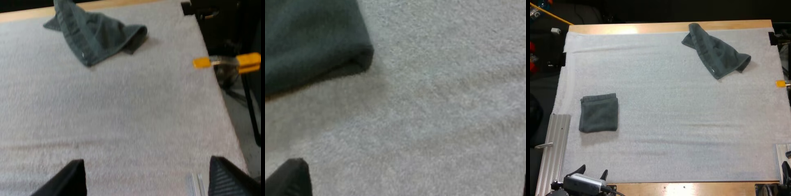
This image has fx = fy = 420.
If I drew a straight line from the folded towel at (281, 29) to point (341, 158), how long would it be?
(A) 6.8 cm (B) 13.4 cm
B
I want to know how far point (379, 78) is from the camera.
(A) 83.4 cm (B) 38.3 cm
B
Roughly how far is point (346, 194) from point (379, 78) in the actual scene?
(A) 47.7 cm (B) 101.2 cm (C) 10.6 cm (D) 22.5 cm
C
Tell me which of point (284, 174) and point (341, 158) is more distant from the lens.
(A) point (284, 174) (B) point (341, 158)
B
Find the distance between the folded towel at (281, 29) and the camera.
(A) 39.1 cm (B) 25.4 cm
A
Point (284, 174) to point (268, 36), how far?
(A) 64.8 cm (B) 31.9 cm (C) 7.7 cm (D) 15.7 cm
B
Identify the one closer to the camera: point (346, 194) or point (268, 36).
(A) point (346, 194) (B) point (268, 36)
A
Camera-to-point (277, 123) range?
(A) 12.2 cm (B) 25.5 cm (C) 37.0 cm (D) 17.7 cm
C
